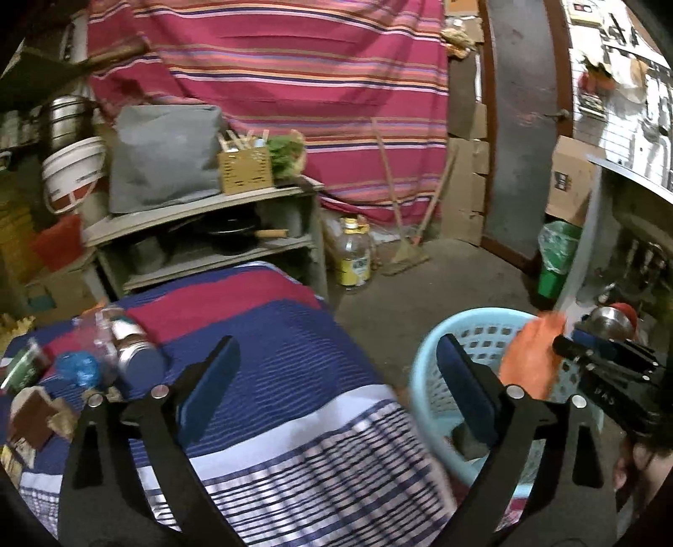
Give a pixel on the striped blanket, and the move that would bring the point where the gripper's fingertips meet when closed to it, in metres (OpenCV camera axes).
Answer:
(269, 336), offset (-0.077, 0.044, 0.157)

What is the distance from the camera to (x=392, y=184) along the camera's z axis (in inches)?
51.30

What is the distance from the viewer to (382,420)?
191mm

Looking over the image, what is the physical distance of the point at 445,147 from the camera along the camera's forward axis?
136.1cm

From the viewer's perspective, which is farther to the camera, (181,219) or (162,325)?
(181,219)

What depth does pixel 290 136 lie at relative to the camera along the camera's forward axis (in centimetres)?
87.5

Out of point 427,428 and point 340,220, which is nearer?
point 427,428

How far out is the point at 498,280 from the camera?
1223 millimetres

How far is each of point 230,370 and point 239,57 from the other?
1.149 metres

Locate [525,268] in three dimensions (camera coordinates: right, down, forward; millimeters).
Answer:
(1125, 1, 1258)

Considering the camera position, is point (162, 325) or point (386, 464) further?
point (162, 325)

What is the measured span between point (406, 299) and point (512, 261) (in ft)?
2.665

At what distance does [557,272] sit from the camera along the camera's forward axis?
74.8 cm

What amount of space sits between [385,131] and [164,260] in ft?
3.884

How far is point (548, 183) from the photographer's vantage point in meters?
0.974

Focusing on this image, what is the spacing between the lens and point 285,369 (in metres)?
0.248

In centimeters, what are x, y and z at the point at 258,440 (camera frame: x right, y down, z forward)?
(-6.7, 14.8, 18.1)

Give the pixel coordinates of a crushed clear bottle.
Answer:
[101,336]

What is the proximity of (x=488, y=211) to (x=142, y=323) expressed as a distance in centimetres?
172.2
